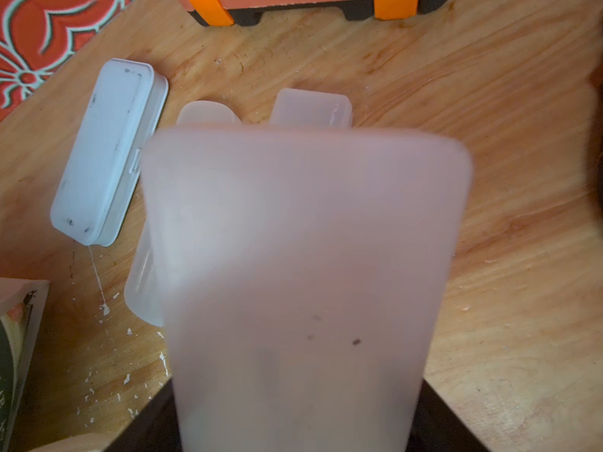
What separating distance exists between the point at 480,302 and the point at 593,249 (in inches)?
2.92

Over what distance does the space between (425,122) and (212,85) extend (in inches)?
8.98

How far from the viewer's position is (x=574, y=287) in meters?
0.175

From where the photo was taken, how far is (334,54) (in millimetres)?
249

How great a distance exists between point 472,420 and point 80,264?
0.426 meters

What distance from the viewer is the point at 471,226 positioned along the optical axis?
0.644 feet

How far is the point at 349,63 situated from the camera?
0.798ft

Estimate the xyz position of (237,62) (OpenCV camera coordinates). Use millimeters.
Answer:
(-72, -170, 285)

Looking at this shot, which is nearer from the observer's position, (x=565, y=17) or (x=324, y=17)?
(x=565, y=17)

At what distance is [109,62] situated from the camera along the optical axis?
308 mm

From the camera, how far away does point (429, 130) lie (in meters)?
0.213

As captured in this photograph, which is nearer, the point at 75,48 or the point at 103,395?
the point at 103,395

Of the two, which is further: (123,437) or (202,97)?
(202,97)

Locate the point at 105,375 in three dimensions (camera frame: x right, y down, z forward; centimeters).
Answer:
(-21.9, 15.6, 28.7)

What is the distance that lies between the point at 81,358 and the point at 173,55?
0.358m

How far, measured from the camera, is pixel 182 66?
1.023 feet

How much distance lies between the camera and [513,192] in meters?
0.190
